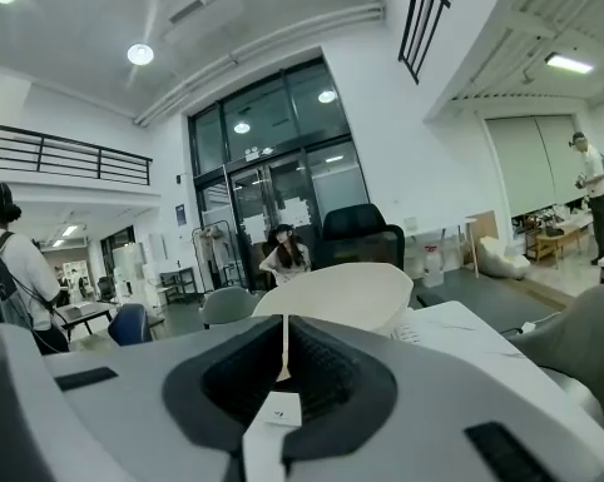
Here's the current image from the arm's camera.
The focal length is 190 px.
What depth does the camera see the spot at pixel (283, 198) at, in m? 3.298 metres.
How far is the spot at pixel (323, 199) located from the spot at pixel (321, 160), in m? 0.687 metres.
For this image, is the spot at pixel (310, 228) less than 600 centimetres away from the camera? Yes.
